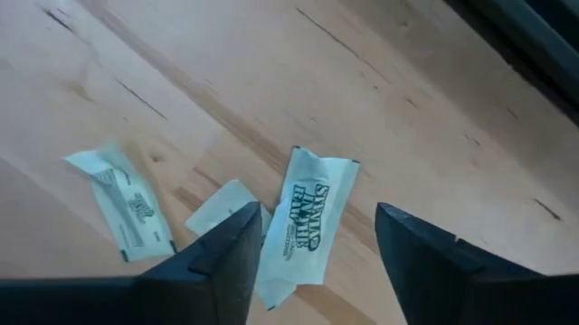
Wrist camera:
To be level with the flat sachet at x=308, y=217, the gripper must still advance 0.024m.
